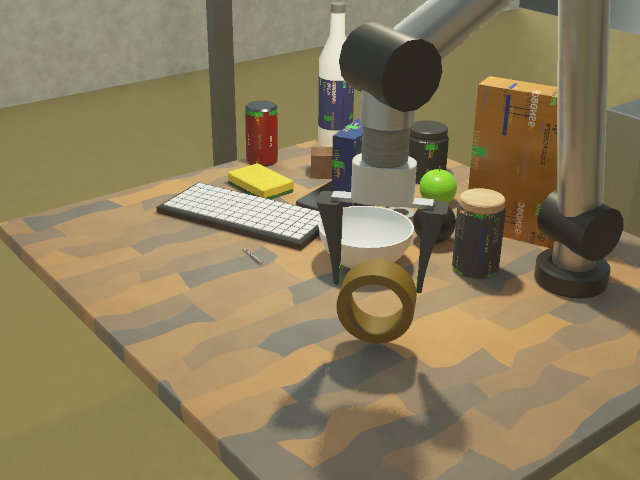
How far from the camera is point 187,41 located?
5.023 metres

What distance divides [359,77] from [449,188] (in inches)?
23.68

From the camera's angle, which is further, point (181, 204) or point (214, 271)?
point (181, 204)

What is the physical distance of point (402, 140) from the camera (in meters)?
1.056

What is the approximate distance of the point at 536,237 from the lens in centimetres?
148.0

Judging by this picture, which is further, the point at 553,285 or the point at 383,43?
the point at 553,285

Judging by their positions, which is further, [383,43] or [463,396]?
[463,396]

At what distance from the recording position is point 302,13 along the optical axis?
5.469 metres

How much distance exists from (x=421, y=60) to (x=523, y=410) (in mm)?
448

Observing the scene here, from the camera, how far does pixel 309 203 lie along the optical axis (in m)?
1.606

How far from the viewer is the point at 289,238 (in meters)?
1.466

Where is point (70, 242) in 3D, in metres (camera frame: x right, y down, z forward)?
(-0.422, 0.004, 1.473)

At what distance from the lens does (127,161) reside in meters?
3.851

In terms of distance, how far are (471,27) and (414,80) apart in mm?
102

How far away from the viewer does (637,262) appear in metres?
1.434

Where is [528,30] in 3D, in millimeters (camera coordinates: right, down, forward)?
(1467, -1474, 6122)

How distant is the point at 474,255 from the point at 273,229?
0.351m
